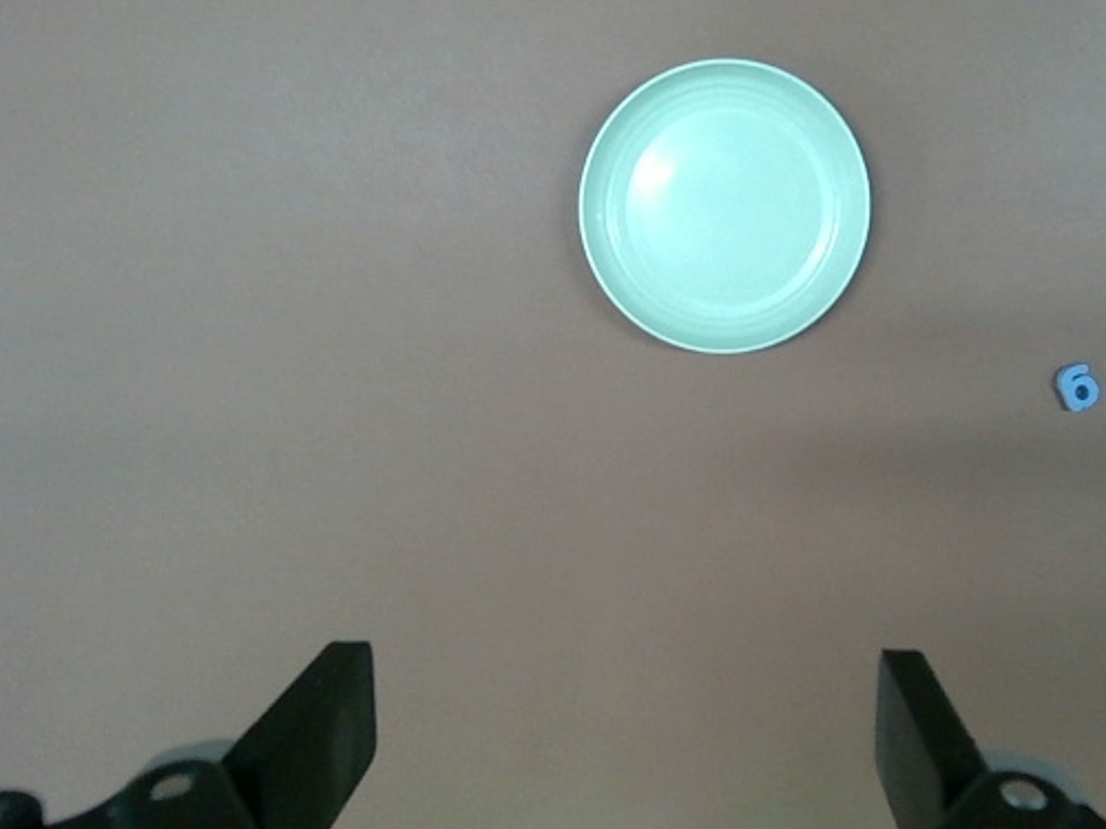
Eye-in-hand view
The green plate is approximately 201 millimeters in width.
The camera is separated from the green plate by 608 millimeters.
